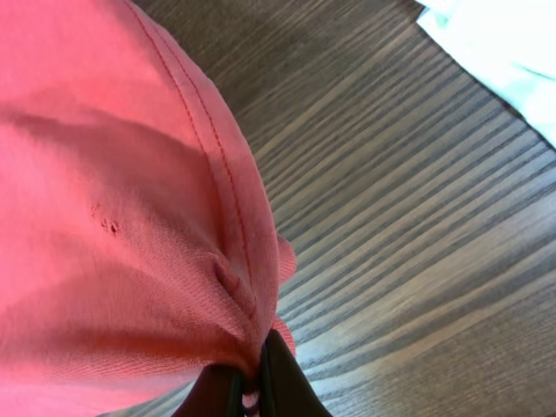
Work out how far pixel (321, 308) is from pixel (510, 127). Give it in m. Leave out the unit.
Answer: 0.133
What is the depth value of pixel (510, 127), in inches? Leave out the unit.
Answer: 7.2
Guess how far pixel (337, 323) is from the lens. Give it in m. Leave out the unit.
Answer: 0.219
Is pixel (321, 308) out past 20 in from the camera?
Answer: No
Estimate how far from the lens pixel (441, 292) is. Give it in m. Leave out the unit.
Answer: 0.207
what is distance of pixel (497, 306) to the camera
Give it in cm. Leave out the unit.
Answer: 20.5
